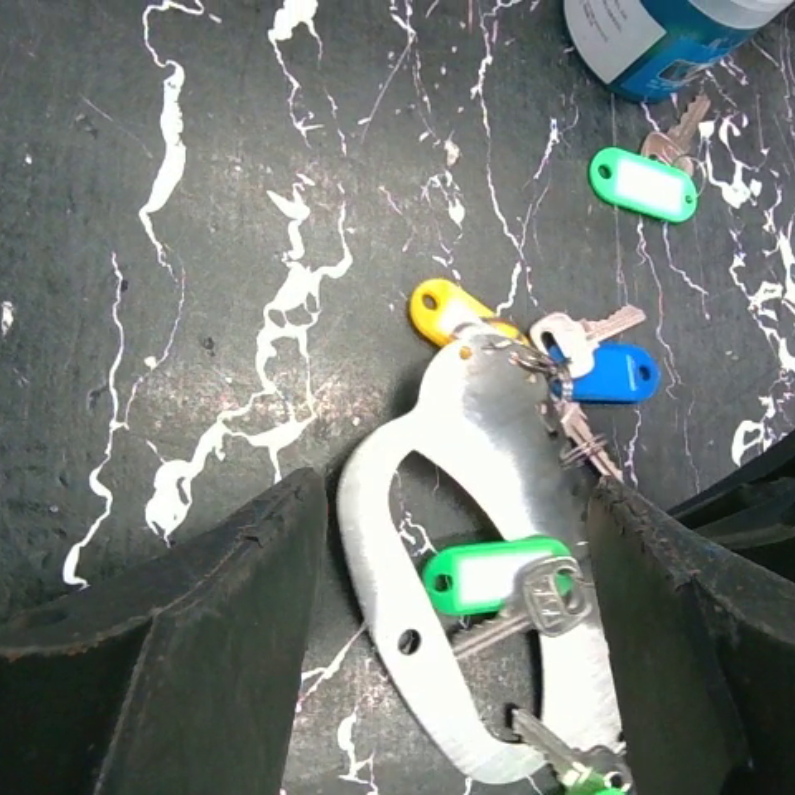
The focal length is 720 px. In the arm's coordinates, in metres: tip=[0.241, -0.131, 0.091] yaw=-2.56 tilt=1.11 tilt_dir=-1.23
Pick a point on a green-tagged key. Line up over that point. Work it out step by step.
Green-tagged key: pixel (471, 572)
Where the gripper would land: (358, 502)
Error right in the image ~ 0.035 m
Error up in the image ~ -0.019 m
Image right, in the arm's axes = (cos(yaw), sin(yaw)) = (cos(-2.56), sin(-2.56)) = (-0.836, -0.549)
Image up, in the arm's axes = (-sin(yaw), cos(yaw)) = (0.549, -0.836)
Move = error right * image right + error up * image up = 0.035 * (-0.836, -0.549) + (-0.019) * (0.549, -0.836) = (-0.040, -0.003) m
Goal = tip + move = (0.241, -0.131) + (-0.040, -0.003) = (0.201, -0.134) m
Distance to move = sqrt((-0.040)**2 + (-0.003)**2) = 0.040 m
Lined up before the move (within 0.02 m)? 0.040 >= 0.02, so no
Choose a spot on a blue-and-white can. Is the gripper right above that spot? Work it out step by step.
Blue-and-white can: pixel (646, 42)
Where the gripper would land: (358, 502)
Error right in the image ~ 0.094 m
Error up in the image ~ 0.165 m
Image right, in the arm's axes = (cos(yaw), sin(yaw)) = (cos(-2.56), sin(-2.56)) = (-0.836, -0.549)
Image up, in the arm's axes = (-sin(yaw), cos(yaw)) = (0.549, -0.836)
Move = error right * image right + error up * image up = 0.094 * (-0.836, -0.549) + 0.165 * (0.549, -0.836) = (0.012, -0.190) m
Goal = tip + move = (0.241, -0.131) + (0.012, -0.190) = (0.253, -0.321) m
Distance to move = sqrt(0.012**2 + (-0.190)**2) = 0.190 m
Lined up (within 0.02 m)? 0.190 >= 0.02, so no
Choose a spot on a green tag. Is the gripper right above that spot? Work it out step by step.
Green tag: pixel (636, 183)
Where the gripper would land: (358, 502)
Error right in the image ~ 0.108 m
Error up in the image ~ 0.126 m
Image right, in the arm's axes = (cos(yaw), sin(yaw)) = (cos(-2.56), sin(-2.56)) = (-0.836, -0.549)
Image up, in the arm's axes = (-sin(yaw), cos(yaw)) = (0.549, -0.836)
Move = error right * image right + error up * image up = 0.108 * (-0.836, -0.549) + 0.126 * (0.549, -0.836) = (-0.021, -0.165) m
Goal = tip + move = (0.241, -0.131) + (-0.021, -0.165) = (0.220, -0.296) m
Distance to move = sqrt((-0.021)**2 + (-0.165)**2) = 0.166 m
Lined up (within 0.02 m)? 0.166 >= 0.02, so no
